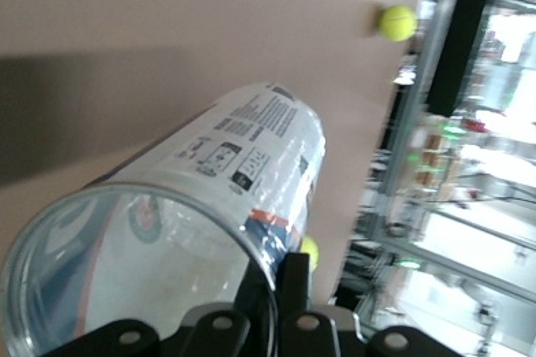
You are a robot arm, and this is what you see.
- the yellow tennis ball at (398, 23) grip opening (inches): 2.7
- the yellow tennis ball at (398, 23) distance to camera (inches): 38.7
